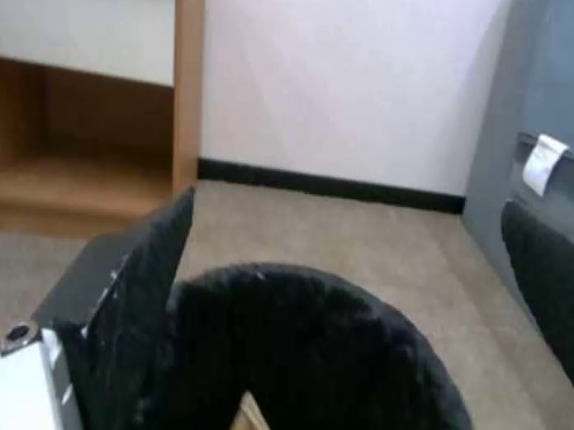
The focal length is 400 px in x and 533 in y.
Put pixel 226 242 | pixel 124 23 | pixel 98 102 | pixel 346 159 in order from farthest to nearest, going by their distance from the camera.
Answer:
pixel 346 159
pixel 98 102
pixel 226 242
pixel 124 23

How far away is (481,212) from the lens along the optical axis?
112.9 centimetres

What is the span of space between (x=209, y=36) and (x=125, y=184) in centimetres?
36.8

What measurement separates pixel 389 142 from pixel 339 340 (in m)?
0.857

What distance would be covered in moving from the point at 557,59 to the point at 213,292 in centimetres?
102.6

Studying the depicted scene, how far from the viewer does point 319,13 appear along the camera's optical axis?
1.069 m

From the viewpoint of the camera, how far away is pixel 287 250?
0.969m

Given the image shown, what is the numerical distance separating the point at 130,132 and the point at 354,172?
0.628 m

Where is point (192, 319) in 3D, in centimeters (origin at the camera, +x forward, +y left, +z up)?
(37.0, 8.3, -7.0)

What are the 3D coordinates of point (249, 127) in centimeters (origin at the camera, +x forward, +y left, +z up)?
(115.2, 10.2, 18.5)

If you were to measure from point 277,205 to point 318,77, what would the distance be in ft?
0.953

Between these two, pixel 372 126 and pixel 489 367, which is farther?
pixel 372 126

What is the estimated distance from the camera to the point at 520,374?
0.759 m

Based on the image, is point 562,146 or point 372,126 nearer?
point 562,146

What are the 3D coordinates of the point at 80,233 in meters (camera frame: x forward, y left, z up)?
(0.870, 0.425, -0.028)

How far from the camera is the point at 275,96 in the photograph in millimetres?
1130

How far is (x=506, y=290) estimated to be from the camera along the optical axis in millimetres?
979

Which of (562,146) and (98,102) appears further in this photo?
(98,102)

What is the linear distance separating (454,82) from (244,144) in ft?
2.038

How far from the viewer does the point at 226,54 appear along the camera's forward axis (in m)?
1.092

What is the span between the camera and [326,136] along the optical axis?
1169 millimetres

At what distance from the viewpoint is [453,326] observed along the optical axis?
841mm

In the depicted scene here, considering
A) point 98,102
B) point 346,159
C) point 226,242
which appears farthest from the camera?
point 346,159
